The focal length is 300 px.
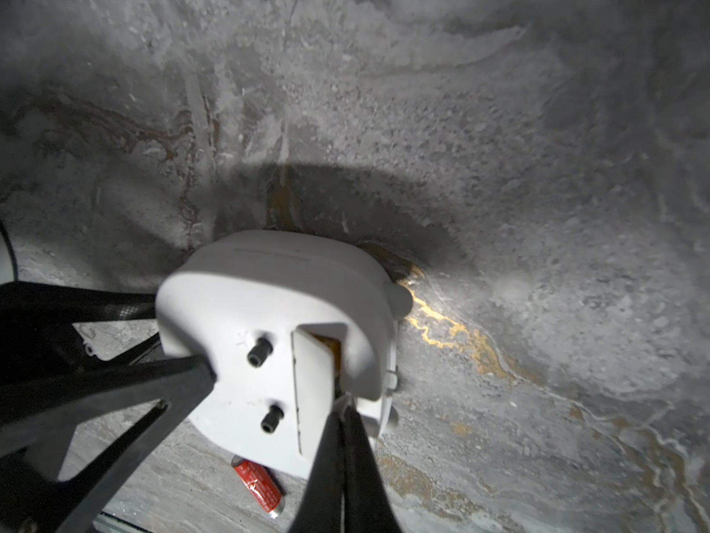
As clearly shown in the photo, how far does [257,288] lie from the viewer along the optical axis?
93mm

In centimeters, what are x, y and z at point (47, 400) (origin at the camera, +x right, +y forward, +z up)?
(-8.4, 7.9, -3.4)

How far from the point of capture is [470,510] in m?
0.166

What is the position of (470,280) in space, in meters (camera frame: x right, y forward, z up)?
(0.044, 0.114, -0.005)

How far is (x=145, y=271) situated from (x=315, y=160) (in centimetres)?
11.6

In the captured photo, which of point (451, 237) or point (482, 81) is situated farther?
point (451, 237)

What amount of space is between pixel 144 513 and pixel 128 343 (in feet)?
0.714

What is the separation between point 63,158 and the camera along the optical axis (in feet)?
0.465

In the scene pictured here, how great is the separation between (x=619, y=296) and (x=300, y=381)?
0.112m

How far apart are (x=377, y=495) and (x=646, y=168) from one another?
0.110 m

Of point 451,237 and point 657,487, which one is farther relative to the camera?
point 657,487

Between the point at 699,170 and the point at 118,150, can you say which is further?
the point at 118,150

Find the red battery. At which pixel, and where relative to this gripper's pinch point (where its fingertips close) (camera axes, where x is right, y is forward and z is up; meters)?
(258,487), offset (-0.060, 0.098, -0.084)

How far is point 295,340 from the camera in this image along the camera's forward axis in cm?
9.4

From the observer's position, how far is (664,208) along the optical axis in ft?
0.299

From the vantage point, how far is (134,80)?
0.117 metres

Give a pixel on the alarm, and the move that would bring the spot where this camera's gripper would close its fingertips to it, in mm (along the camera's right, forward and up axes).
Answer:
(275, 300), offset (-23, -4, 39)

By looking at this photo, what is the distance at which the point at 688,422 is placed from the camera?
0.380 ft

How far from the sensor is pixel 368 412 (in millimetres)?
106
